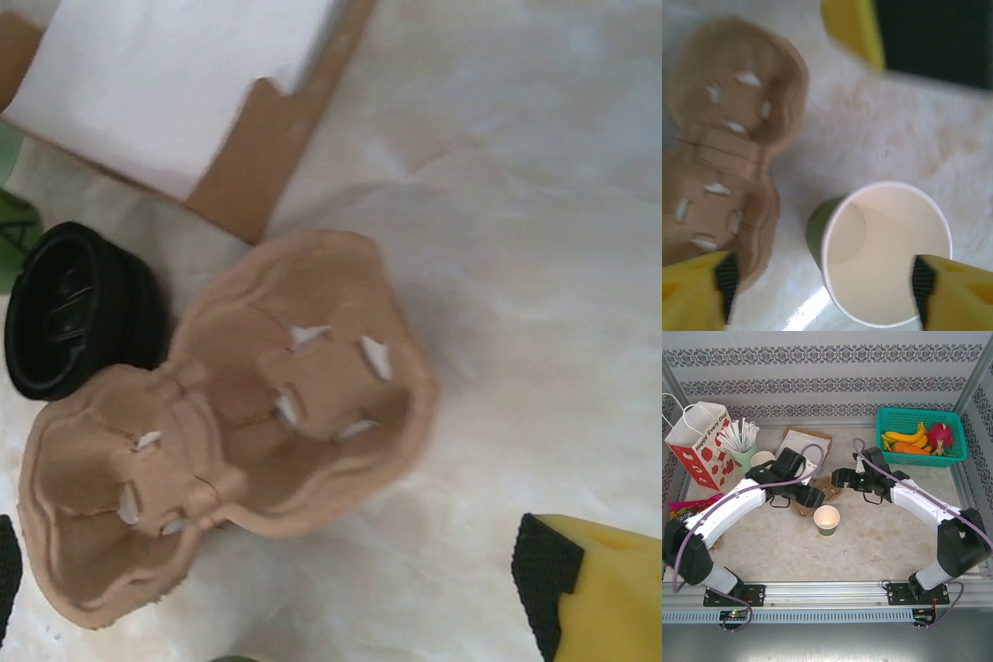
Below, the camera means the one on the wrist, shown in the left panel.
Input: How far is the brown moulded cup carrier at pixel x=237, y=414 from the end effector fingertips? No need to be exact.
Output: about 14 centimetres
